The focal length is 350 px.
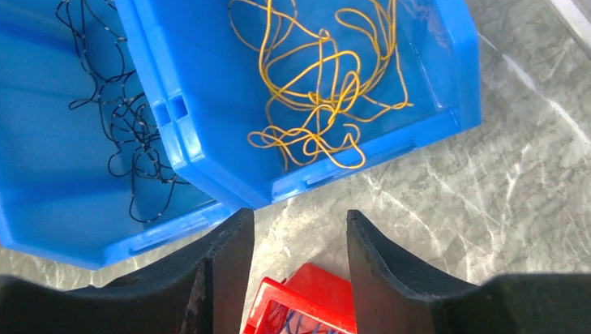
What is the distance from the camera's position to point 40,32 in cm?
31.2

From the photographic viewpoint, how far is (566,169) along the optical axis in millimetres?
233

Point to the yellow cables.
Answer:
(327,83)

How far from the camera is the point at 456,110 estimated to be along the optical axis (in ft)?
0.627

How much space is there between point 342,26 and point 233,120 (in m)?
0.115

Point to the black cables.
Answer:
(120, 116)

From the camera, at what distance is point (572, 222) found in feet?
0.764

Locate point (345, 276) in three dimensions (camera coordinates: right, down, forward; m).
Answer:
(0.041, 0.088, 0.282)

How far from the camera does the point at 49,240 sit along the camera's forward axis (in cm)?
25.3

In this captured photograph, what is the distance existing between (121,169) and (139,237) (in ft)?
0.294

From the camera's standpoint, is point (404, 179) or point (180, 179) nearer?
point (404, 179)

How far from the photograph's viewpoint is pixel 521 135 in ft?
0.791

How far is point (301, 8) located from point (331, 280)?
0.701 feet

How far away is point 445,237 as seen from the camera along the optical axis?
0.258 m

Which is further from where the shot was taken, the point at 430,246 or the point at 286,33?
the point at 286,33

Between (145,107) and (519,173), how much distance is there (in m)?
0.312

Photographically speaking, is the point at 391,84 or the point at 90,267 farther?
the point at 90,267

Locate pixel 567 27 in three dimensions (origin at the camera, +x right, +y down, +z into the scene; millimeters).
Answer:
(187, -96, 232)

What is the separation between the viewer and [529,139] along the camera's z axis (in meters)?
0.240
